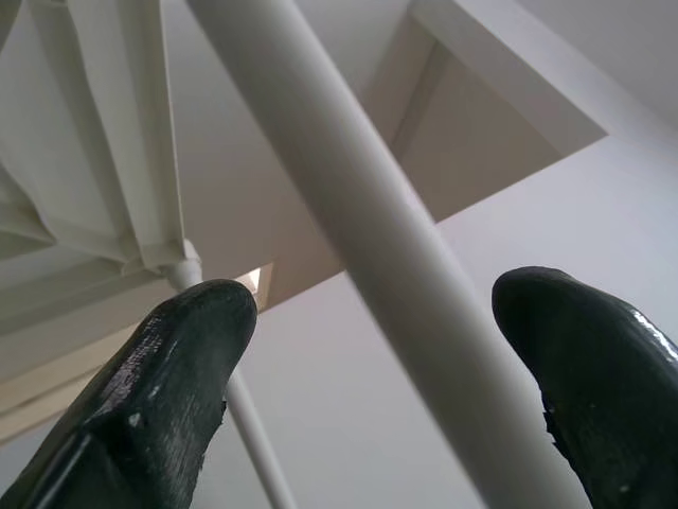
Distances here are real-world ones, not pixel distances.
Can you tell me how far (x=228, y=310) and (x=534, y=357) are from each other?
64 mm

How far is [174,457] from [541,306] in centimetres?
7.2

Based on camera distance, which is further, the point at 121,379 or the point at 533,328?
the point at 533,328

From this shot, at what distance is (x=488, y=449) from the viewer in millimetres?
82

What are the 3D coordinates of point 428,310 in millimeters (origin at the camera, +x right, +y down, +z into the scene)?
(18, 12, 85)

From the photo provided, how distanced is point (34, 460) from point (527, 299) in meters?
0.085

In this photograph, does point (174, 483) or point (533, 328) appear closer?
point (174, 483)

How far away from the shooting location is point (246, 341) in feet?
0.328

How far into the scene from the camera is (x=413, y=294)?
0.086 meters

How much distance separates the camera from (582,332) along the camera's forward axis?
81 mm

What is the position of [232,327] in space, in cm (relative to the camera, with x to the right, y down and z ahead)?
(-2.2, 1.7, 9.0)

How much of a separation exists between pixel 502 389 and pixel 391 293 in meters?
0.034

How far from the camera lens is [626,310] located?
0.076m

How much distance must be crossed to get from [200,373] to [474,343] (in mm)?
53

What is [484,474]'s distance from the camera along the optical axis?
0.078m

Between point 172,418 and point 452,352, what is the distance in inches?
2.07

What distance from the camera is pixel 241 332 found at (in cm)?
9.5

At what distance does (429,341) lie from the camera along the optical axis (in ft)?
0.278

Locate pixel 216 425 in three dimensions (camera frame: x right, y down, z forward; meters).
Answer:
(-0.024, 0.034, 0.082)

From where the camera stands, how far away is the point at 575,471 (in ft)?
0.252
